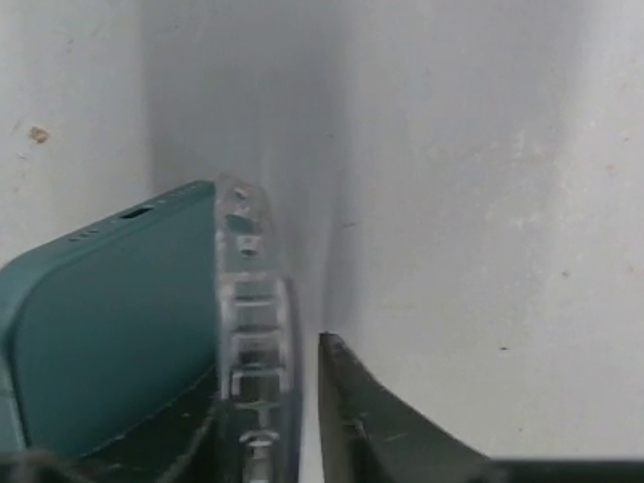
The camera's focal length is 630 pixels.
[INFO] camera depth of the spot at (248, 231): 0.14 m.
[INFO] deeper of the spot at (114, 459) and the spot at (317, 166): The spot at (317, 166).
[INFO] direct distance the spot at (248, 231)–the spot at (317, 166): 0.02 m.
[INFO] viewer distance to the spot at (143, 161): 0.14 m.
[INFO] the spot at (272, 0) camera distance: 0.13 m.
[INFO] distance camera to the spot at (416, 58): 0.13 m.
